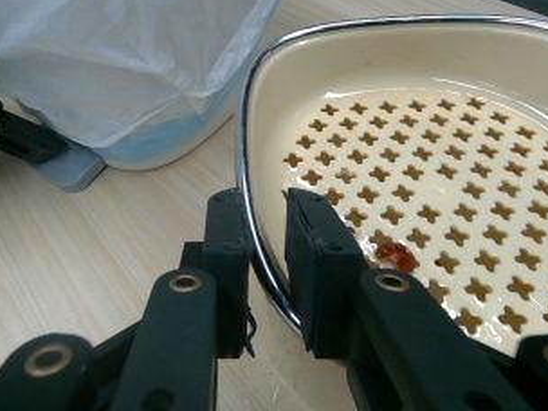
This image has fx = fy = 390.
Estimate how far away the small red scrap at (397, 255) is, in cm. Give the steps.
Actual size ≈ 1.3 cm
Edge pixels: (376, 249), (417, 261)
Apparent size = √((417 − 376)² + (261 − 249)²) = 43 px
Depth = focal length × actual size ÷ apparent size = 390 × 1.3 ÷ 43 = 11.8 cm
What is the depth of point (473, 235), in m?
0.130
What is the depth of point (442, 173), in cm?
15.5
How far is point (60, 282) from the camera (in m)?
0.242
